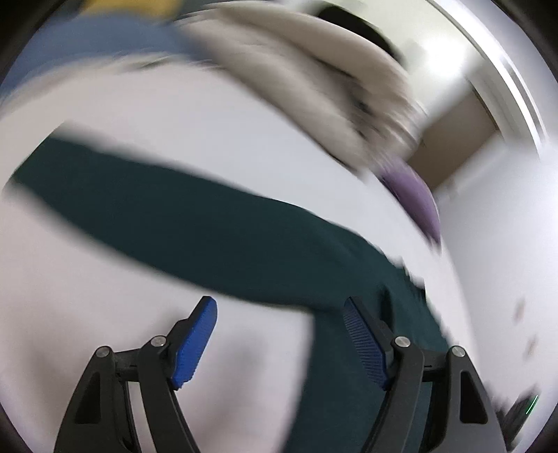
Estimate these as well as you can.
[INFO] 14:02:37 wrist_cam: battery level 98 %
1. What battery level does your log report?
The log reports a battery level of 98 %.
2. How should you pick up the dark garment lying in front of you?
Pinch a fabric edge gently and lift slowly.
3. What depth would a depth sensor at the camera report for the spot at (334, 410)? Give it in mm.
roughly 143 mm
4. Where along the depth axis is the spot at (130, 138), counting from the camera? Give it in mm.
roughly 183 mm
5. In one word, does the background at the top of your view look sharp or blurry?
Blurry
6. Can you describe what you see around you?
A dark teal garment with a long sleeve stretched out lies on a white, sheet-like surface. Behind it are a bunched beige fabric and a small purple item, with more blurred things further back. My two black gripper fingers with blue pads are in the foreground.
7. I'm trying to figure out if the dark teal garment seen at (216, 229) or the white bed sheet seen at (175, 115) is closer to the camera. Which?
the dark teal garment
